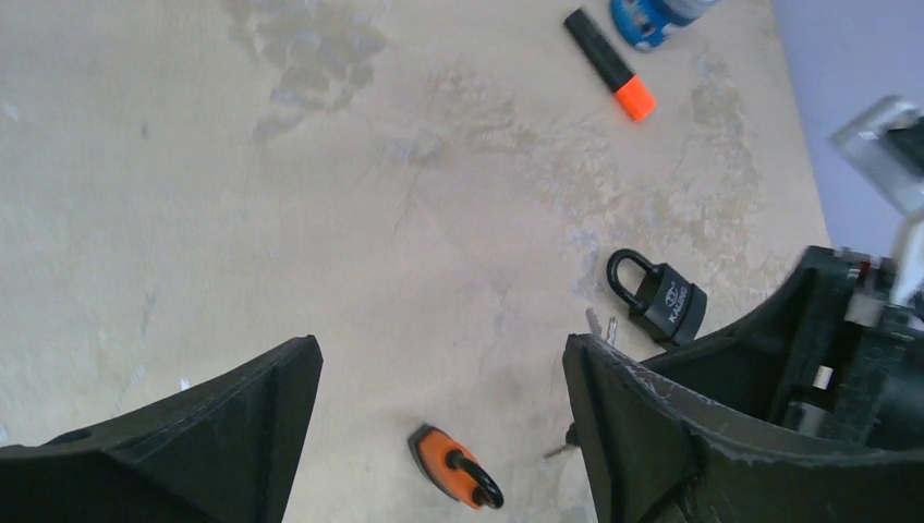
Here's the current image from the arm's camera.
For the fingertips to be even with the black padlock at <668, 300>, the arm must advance 0.14 m.
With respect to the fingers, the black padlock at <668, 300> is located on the right.
